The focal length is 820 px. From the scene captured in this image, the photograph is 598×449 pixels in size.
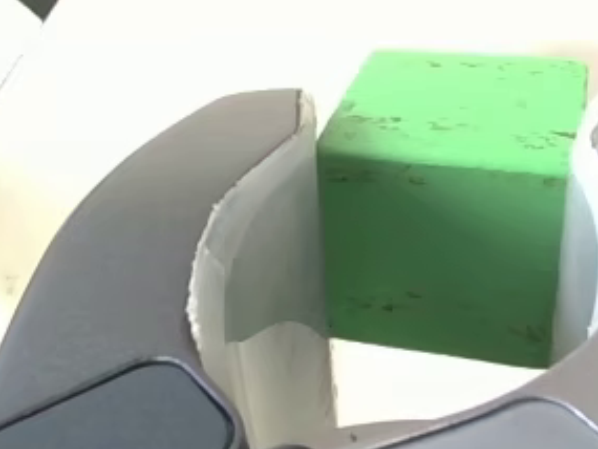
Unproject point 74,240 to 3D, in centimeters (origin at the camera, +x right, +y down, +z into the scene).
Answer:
(-2.4, 0.2, 9.0)

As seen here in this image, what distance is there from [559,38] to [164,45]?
0.110 m

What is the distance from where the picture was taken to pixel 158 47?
0.237 meters

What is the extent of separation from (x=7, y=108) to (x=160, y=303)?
21.2cm

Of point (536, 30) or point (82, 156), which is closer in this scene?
point (536, 30)

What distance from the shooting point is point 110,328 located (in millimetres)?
78

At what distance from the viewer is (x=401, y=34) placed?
8.24 inches

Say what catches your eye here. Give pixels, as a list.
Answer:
- green cube [454, 212]

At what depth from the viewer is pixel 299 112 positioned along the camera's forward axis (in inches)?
4.13

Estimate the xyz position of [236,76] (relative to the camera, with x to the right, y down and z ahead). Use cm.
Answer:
(-1.8, -4.2, 23.3)

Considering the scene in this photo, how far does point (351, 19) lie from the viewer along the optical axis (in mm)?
212

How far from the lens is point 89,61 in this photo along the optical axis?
24.8 cm

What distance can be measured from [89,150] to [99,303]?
0.195 meters

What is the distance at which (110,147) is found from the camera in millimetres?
263

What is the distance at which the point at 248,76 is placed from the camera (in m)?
0.231

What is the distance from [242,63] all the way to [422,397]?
12.5 centimetres

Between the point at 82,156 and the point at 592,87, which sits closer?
the point at 592,87
